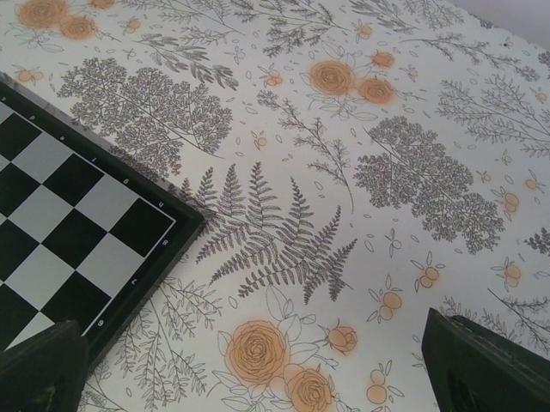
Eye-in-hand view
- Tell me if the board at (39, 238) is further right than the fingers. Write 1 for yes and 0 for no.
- 0
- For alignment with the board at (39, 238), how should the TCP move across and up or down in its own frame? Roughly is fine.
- Left by 6 inches; down by 2 inches.
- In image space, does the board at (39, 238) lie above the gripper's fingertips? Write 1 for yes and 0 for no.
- 1.
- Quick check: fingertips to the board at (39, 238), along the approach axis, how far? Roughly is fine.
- Roughly 5 inches.
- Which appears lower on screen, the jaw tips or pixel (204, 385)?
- Pixel (204, 385).
